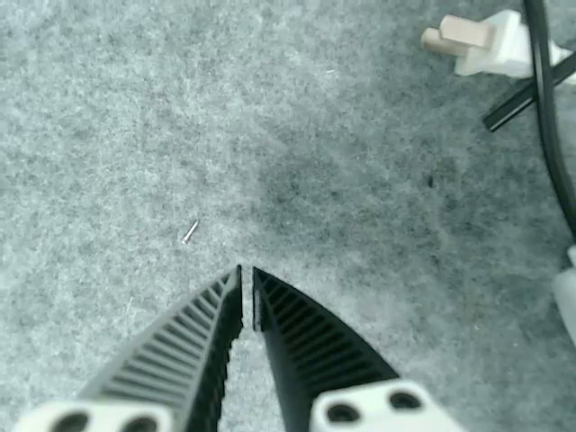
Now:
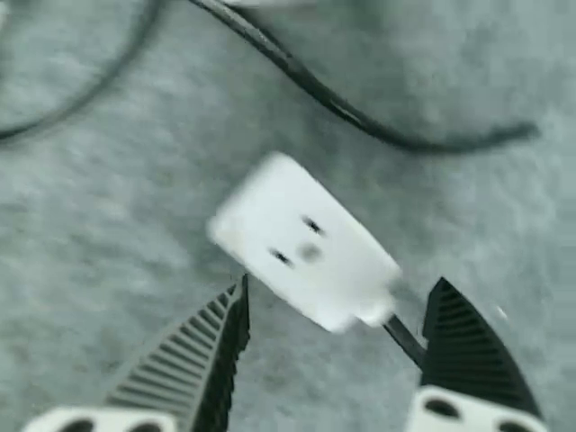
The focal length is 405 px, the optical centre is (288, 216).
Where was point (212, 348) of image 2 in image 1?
on the gripper
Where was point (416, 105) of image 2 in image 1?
out of view
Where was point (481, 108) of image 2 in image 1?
out of view
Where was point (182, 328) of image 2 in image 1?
on the gripper
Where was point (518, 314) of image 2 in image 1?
out of view
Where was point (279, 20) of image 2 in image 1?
out of view
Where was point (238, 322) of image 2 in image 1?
on the gripper
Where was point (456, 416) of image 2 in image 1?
on the gripper
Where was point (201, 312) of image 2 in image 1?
on the gripper
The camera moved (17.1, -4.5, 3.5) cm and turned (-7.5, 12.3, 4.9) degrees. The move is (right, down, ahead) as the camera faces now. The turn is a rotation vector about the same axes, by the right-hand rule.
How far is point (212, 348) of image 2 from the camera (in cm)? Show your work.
Same point in image 1: it moves with the camera, so can't triangulate
Depth by eye ≈ 9.0 cm
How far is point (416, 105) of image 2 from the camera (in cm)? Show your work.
Same point in image 1: out of view, so can't triangulate
Depth by eye ≈ 12.3 cm
